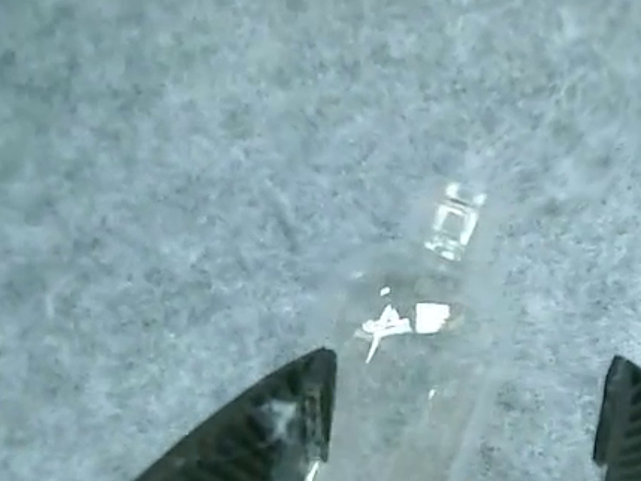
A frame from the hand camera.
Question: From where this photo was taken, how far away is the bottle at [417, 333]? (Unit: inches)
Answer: 6.2

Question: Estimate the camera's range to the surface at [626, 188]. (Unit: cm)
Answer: 14.8

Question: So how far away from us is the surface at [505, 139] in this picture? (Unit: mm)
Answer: 149

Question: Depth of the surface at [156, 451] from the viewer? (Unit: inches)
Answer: 6.5

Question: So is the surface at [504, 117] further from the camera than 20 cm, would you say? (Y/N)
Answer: N.

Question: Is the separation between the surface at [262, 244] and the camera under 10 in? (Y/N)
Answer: Y.

